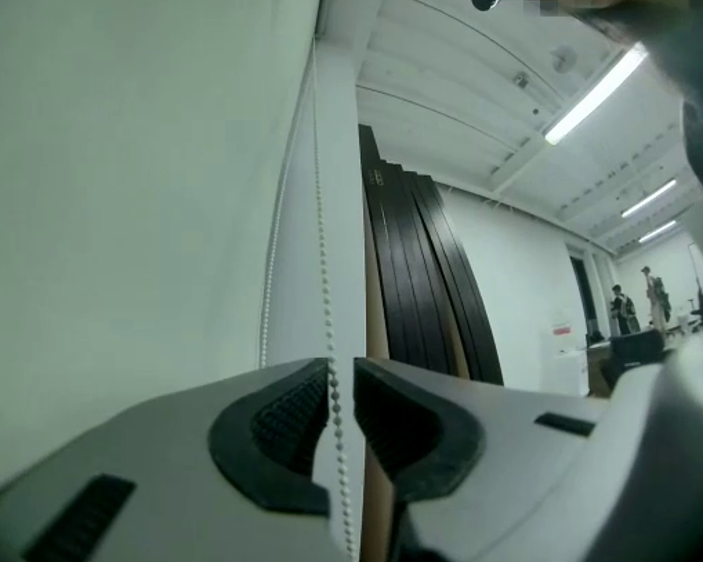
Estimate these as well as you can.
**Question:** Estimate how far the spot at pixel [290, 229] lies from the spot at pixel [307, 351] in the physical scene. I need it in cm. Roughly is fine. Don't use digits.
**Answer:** twenty centimetres

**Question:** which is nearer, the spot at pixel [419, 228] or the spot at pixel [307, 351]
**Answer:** the spot at pixel [307, 351]

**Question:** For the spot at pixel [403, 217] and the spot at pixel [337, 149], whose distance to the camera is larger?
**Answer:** the spot at pixel [403, 217]

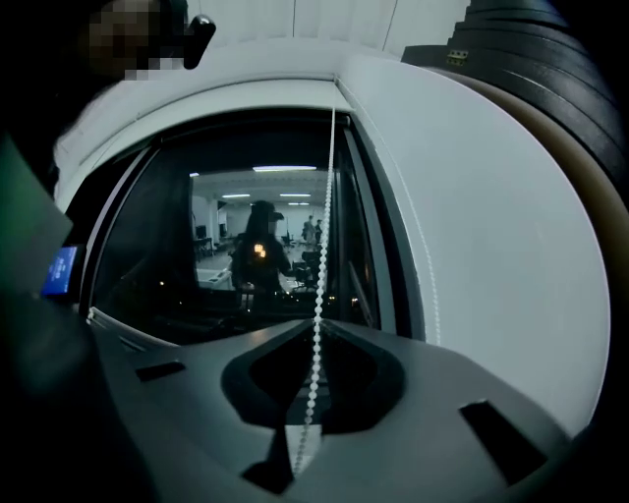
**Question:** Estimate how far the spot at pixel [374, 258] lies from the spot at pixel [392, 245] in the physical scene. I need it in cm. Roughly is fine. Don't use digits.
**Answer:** four centimetres

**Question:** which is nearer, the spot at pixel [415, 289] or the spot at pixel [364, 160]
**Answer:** the spot at pixel [415, 289]

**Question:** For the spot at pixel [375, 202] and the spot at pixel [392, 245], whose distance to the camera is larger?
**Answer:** the spot at pixel [375, 202]

